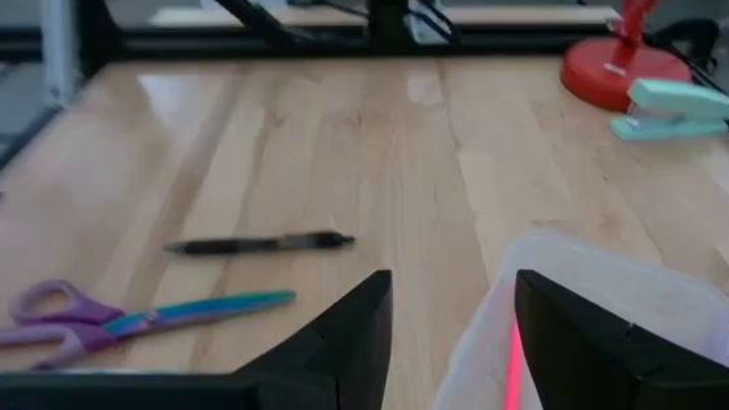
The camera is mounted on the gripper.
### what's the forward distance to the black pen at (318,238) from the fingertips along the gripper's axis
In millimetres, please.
The axial distance from the jaws to the black pen at (318,238) is 205 mm.

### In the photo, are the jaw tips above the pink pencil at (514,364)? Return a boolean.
True.

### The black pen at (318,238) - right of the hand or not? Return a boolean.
False

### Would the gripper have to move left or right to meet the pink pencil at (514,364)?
Relative to my fingers, the pink pencil at (514,364) is on my right.

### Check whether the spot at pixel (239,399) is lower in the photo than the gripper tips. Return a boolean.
True.

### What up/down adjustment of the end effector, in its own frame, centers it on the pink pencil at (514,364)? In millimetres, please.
The TCP, moving up or down in the gripper frame to center on the pink pencil at (514,364), needs to go 123 mm down.

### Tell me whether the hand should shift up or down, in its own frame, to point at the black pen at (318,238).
For pointing at the black pen at (318,238), the required vertical shift in the gripper's frame is down.

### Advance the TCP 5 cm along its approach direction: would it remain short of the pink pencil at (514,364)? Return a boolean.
True

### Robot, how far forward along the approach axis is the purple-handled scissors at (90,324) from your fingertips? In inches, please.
In the pointing direction, the distance still to close between the jaws and the purple-handled scissors at (90,324) is 5.2 in.

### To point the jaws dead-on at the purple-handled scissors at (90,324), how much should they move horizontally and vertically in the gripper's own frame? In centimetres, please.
To center the purple-handled scissors at (90,324) on the tool axis, the gripper moves 21.5 cm to the left and 10.6 cm down.

